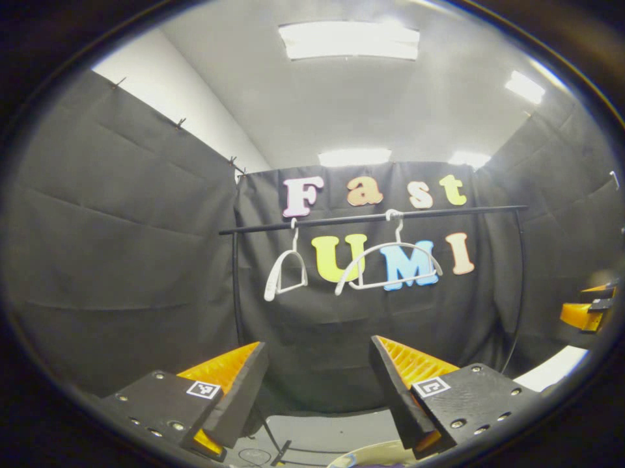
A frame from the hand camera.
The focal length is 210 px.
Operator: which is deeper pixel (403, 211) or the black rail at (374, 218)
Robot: Pixel (403, 211).
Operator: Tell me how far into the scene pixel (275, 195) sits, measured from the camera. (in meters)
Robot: 1.455m.
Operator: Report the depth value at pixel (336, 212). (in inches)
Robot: 53.2in.
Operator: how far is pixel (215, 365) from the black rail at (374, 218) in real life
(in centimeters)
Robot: 50.1cm.
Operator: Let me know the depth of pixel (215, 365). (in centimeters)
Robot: 9.6cm.
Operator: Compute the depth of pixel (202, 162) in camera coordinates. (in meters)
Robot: 1.184m.
